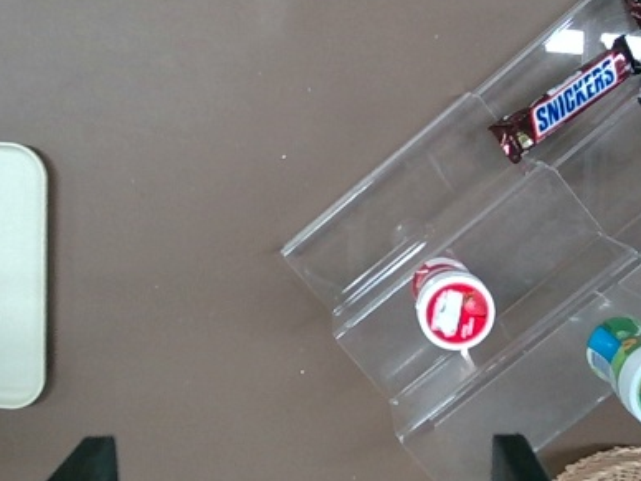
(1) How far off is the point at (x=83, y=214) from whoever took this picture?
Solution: Estimated at 0.628 m.
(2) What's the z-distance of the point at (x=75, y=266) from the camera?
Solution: 0.637 m or so.
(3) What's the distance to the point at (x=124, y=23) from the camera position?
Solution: Roughly 0.596 m.
